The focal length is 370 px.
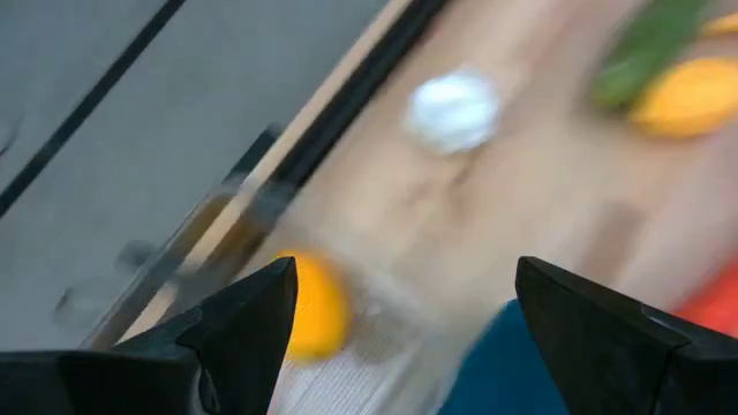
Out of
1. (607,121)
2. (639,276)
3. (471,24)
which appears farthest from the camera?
(471,24)

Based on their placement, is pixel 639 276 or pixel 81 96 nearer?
pixel 639 276

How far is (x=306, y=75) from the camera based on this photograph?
131.1 centimetres

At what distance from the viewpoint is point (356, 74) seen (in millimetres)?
310

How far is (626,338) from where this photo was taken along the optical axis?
66 millimetres

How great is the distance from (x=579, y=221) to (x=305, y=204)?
0.207 m

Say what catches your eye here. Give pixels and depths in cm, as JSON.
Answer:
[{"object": "garlic", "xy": [454, 110], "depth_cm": 25.5}]

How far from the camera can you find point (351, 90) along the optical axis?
30.9cm

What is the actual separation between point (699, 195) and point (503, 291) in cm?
15.4

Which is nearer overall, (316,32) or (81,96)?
(316,32)

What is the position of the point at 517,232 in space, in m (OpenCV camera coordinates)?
(0.106, 0.015, 0.273)

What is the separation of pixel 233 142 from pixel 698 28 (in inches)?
49.65

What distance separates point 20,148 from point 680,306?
200.8 cm

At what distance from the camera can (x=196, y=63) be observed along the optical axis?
4.646ft

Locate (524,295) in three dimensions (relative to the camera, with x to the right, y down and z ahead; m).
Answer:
(0.041, 0.023, 0.102)

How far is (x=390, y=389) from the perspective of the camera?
25.7 centimetres

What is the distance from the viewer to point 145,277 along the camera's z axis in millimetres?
262

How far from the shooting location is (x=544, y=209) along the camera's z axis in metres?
0.274
